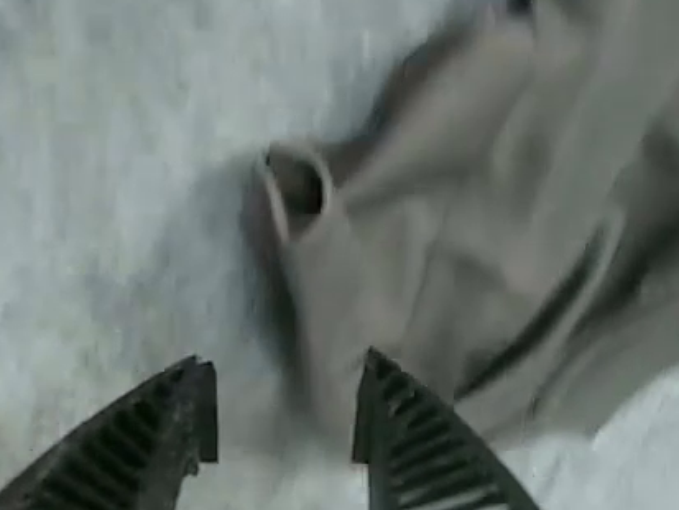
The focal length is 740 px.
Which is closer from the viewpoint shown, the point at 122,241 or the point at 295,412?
the point at 122,241

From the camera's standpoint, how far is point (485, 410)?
0.244 m

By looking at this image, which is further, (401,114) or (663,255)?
(663,255)

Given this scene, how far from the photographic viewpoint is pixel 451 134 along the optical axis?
20.0cm

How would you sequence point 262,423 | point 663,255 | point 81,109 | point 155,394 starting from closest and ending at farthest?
point 155,394
point 81,109
point 262,423
point 663,255

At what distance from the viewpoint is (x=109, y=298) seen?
17.7 centimetres

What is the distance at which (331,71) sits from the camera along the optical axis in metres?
0.192

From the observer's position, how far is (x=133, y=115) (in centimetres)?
16.8

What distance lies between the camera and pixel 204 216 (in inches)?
7.24

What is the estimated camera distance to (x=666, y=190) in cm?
26.6

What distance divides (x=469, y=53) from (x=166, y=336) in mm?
104

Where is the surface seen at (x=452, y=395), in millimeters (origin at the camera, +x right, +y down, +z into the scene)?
(36, 45, 242)

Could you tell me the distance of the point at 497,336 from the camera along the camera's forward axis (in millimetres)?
244

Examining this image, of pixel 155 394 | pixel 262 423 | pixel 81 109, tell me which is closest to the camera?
pixel 155 394

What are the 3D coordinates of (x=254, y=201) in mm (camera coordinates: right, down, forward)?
(-22, -14, 190)

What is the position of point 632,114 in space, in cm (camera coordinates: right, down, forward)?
(9.1, -4.4, 24.8)

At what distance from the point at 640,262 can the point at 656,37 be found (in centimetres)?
7.2

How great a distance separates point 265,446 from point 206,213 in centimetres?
7.4

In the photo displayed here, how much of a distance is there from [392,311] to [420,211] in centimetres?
3.0

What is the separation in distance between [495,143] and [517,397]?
0.279ft

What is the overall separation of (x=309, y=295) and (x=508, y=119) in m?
0.074

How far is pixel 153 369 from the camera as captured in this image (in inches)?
7.40

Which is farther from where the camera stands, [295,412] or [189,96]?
[295,412]
